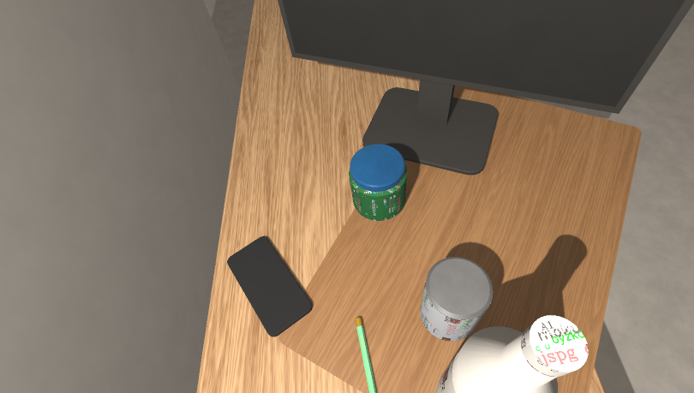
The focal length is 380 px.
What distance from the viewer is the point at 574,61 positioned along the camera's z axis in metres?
0.496

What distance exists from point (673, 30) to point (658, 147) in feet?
3.920

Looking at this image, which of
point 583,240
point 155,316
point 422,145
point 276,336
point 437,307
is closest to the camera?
point 437,307

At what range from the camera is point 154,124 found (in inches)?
31.73

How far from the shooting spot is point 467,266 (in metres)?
0.437

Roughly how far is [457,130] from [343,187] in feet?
0.766

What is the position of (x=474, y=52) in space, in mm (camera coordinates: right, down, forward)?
(181, -205, 539)

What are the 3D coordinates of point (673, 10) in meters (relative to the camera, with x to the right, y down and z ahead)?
(0.353, -0.202, 0.411)

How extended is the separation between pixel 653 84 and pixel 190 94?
5.705ft

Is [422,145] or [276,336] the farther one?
[422,145]

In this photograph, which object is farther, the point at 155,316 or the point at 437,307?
the point at 155,316

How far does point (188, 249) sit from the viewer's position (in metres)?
0.900

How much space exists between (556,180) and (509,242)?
0.479 feet

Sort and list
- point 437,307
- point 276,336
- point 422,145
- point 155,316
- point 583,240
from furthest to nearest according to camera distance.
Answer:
point 155,316
point 422,145
point 583,240
point 276,336
point 437,307

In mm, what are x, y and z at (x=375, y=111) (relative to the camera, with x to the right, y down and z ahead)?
(56, -164, 730)

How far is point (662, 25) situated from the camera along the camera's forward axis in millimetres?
426

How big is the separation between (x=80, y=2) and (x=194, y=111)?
400mm

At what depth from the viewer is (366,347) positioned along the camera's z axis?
49.8 cm

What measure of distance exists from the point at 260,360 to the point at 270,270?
127 mm

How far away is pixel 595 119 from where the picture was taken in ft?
2.217

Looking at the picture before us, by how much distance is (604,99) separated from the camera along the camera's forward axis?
1.716ft

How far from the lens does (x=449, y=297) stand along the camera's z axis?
42.0 centimetres
